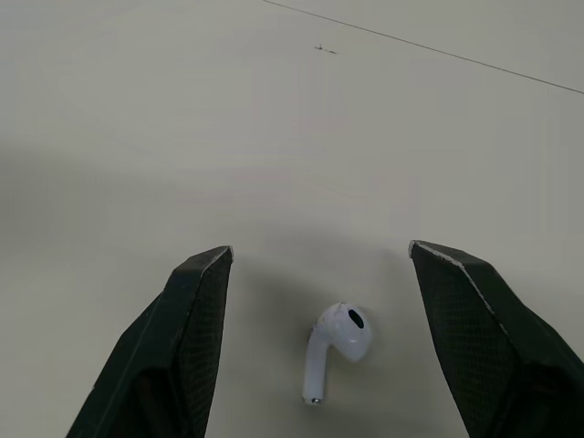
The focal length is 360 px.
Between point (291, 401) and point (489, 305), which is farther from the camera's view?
point (291, 401)

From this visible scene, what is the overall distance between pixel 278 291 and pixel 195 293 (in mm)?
48

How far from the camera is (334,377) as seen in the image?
10.4 centimetres

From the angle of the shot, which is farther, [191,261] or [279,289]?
[279,289]

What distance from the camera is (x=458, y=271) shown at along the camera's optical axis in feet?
0.24

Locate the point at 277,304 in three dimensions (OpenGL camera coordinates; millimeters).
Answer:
(-5, -26, -112)

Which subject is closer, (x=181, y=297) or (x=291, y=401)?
(x=181, y=297)

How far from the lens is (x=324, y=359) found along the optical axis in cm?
10.4

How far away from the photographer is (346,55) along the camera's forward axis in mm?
182

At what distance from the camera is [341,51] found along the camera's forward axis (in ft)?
0.60

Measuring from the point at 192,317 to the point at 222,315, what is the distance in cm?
2.6

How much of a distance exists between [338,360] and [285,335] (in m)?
0.02

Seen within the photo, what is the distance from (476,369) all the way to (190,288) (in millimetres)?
57

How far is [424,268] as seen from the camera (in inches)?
3.69

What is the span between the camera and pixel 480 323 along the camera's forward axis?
6.6 centimetres

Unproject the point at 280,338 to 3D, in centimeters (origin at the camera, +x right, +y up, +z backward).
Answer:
(-0.4, -3.6, -10.8)

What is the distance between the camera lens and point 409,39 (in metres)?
0.19

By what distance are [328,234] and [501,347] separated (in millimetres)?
71

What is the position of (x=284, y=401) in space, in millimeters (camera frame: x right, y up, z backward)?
(-3, -51, -100)

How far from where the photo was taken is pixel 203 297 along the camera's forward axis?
7.3 centimetres
